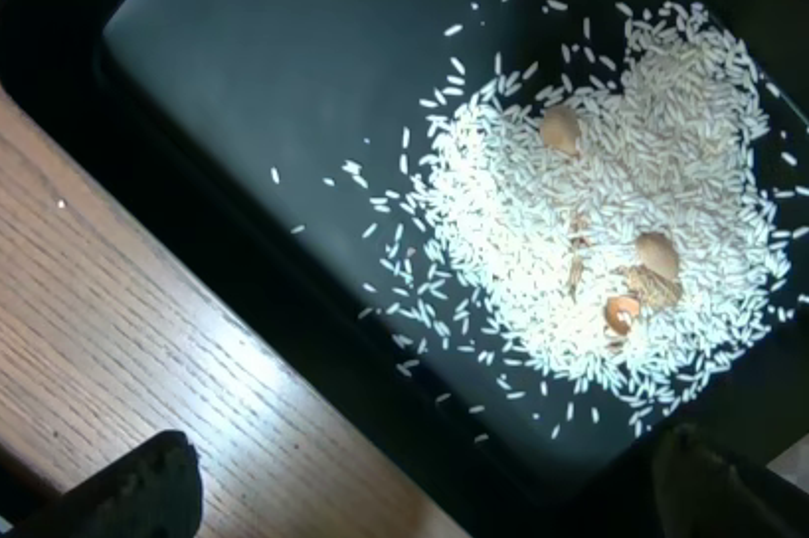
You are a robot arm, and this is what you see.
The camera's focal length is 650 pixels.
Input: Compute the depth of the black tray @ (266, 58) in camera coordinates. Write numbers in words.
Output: twenty-three centimetres
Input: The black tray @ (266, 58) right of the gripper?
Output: no
